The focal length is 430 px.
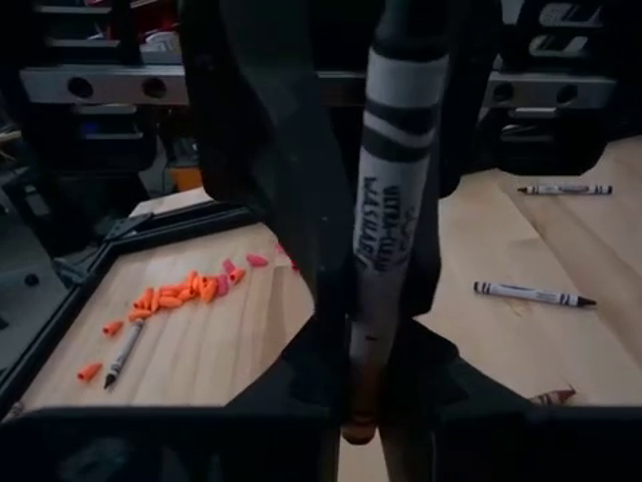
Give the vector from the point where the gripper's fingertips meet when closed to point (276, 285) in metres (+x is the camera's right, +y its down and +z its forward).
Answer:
(-0.059, 0.028, 0.359)

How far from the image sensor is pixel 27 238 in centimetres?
322.1

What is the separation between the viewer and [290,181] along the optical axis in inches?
3.20

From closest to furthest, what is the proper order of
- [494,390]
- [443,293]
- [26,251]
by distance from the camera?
[494,390] < [443,293] < [26,251]

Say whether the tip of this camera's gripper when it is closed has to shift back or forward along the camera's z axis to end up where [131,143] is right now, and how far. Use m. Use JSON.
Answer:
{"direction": "forward", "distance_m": 0.034}

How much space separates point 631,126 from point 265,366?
21.26 inches

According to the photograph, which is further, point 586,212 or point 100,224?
point 100,224

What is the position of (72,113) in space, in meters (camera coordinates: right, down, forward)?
(-0.077, -0.040, 0.134)

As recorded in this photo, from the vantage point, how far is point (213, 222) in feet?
2.005

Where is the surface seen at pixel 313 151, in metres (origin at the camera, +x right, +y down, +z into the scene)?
(-0.001, -0.017, 0.082)

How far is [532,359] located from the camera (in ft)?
1.017

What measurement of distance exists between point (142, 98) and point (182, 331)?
0.359 metres

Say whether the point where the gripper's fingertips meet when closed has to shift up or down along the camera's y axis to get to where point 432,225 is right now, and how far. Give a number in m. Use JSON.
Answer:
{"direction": "up", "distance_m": 0.023}

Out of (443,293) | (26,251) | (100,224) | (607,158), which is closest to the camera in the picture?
(443,293)

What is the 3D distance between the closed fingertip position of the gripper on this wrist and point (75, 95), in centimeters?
10.2

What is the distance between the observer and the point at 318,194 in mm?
76

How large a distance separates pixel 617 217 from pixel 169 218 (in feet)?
1.869

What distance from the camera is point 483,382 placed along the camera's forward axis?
65mm

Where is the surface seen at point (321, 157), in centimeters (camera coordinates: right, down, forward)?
(0.0, -1.6, 8.1)

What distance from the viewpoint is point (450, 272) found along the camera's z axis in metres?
0.415

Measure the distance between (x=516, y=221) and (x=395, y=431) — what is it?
1.408 ft

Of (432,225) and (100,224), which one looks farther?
(100,224)

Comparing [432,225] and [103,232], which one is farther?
[103,232]

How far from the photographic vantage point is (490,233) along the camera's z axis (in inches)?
17.76

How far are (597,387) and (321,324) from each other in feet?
0.932

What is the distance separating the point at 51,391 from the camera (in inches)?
16.34

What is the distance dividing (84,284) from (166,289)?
132 mm
